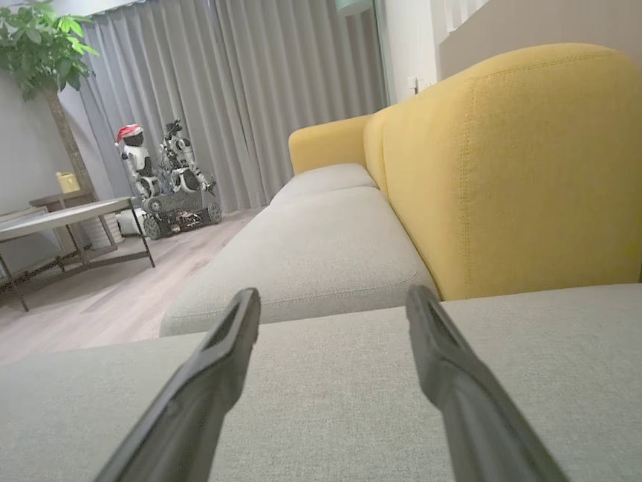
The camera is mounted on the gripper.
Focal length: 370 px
camera distance: the point at (68, 471) less than the point at (597, 446)? Reply YES or NO.
NO.

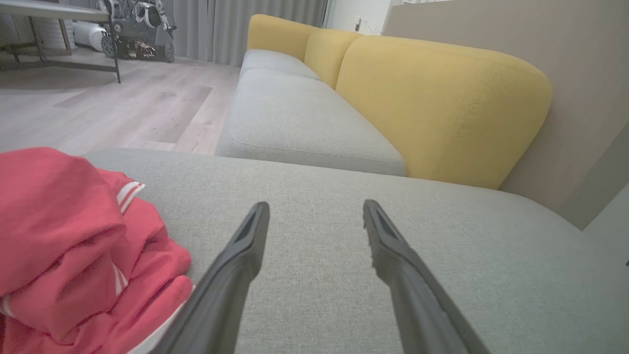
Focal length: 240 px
camera distance: the point at (106, 131) less than the point at (333, 167)? Reply YES or NO.
NO.

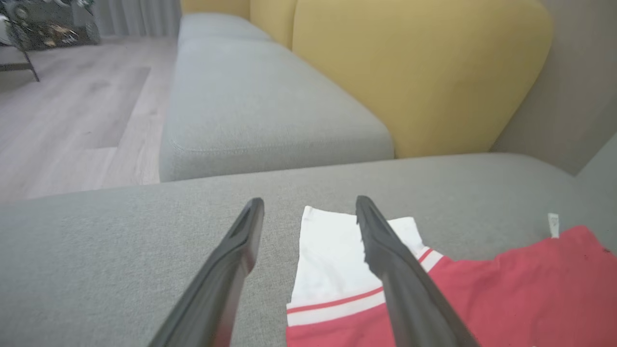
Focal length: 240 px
camera distance: the point at (307, 267) less than the point at (151, 23)? Reply YES or NO.
YES.

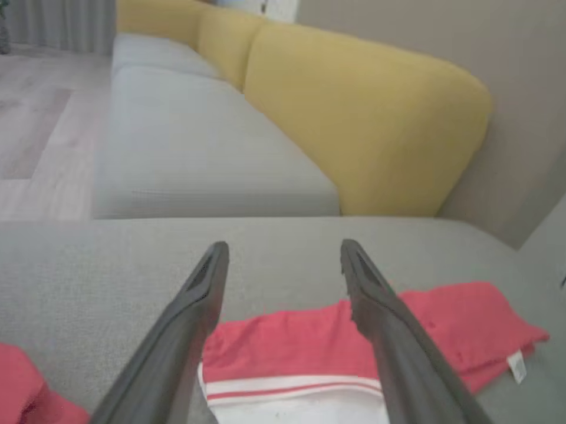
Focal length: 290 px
camera distance: the point at (45, 68) less than the point at (59, 174)? Reply YES or NO.
NO.

